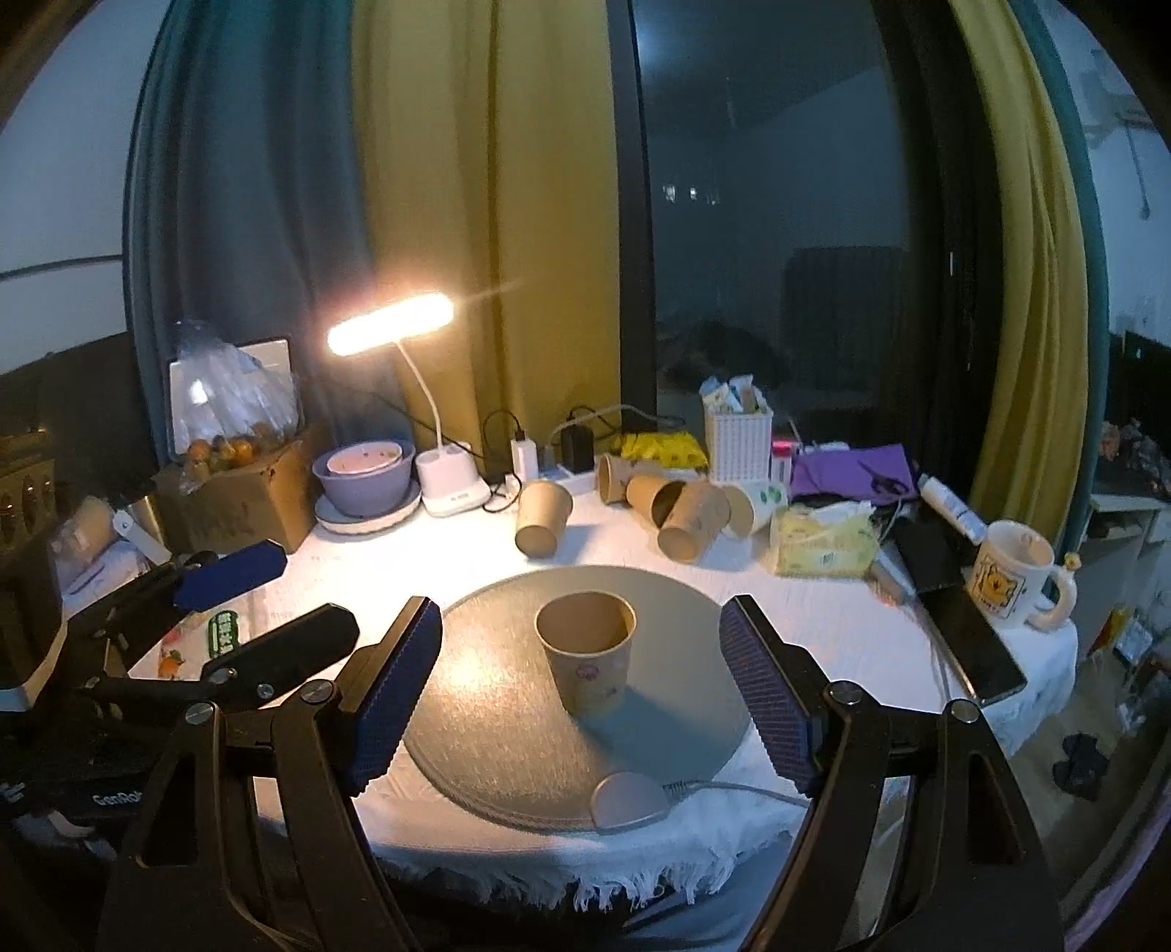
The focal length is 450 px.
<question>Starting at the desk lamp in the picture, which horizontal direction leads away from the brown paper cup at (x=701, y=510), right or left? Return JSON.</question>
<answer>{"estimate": "left"}</answer>
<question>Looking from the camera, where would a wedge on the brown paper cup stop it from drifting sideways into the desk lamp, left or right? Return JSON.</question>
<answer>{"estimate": "left"}</answer>
